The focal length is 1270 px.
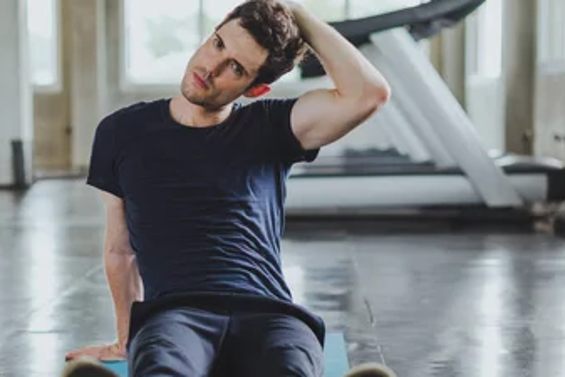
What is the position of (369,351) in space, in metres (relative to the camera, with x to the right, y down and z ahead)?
(0.28, 0.52, 4.05)

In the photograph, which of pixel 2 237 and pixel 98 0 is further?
pixel 98 0

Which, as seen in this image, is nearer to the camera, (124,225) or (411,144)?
(124,225)

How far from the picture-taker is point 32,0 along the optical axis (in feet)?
57.3

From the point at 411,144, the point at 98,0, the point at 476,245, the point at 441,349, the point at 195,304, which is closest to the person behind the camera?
the point at 195,304

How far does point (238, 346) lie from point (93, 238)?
515 centimetres

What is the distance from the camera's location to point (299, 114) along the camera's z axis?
9.54 feet

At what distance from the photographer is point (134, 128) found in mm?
2982

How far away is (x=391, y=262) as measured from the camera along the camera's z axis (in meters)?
6.53

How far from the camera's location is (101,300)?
16.9 feet

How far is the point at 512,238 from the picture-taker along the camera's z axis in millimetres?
7765

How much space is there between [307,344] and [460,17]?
5817 millimetres

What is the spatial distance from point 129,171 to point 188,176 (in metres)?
0.15

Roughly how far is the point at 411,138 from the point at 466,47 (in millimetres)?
6251

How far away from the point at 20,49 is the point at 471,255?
7.34 m

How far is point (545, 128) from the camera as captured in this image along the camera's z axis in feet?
36.1

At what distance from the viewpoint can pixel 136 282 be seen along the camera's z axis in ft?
10.5

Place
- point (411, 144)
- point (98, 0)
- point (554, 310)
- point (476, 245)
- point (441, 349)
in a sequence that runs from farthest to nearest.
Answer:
1. point (98, 0)
2. point (411, 144)
3. point (476, 245)
4. point (554, 310)
5. point (441, 349)

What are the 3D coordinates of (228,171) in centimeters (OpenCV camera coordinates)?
(-12, -4, 291)

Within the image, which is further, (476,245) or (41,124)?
(41,124)

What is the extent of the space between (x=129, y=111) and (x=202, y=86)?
0.95 feet

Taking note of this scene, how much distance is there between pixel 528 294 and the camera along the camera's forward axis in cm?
542

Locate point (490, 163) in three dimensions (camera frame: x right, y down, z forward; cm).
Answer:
(136, -16, 842)
